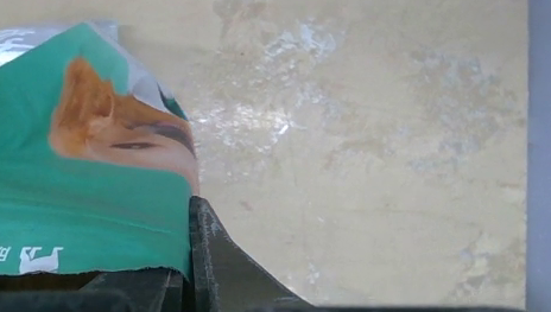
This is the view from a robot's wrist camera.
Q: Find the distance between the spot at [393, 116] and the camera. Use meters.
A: 0.517 m, roughly.
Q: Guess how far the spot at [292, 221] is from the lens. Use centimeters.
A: Maybe 49.9 cm.
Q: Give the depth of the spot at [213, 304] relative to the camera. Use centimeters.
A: That's 7.8 cm.
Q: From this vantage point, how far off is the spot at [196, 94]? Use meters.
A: I'd say 0.470 m.
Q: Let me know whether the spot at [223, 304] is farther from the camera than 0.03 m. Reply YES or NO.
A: YES
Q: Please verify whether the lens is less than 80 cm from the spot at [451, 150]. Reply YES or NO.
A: YES
